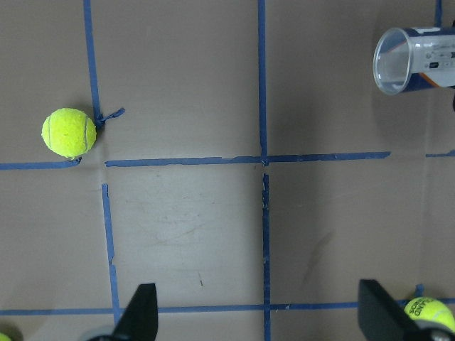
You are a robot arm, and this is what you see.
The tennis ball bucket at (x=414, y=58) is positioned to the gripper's right.
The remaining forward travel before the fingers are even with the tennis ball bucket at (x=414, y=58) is 21.3 centimetres.
